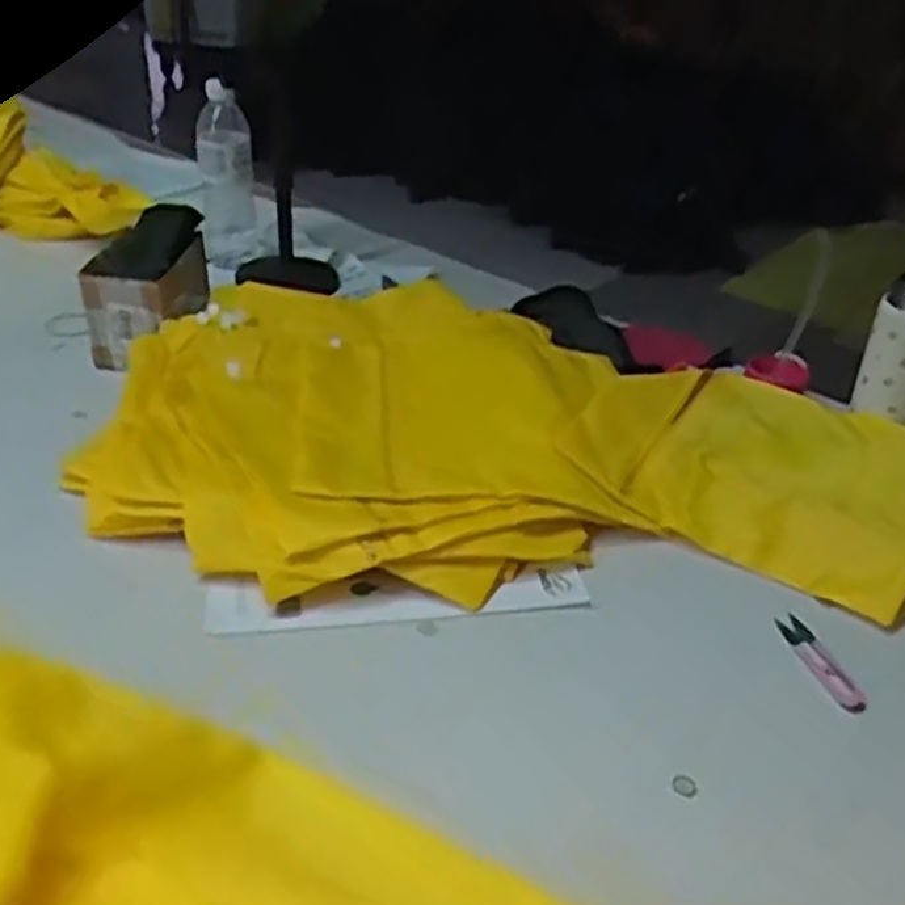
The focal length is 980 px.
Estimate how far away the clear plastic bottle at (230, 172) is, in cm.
122.7
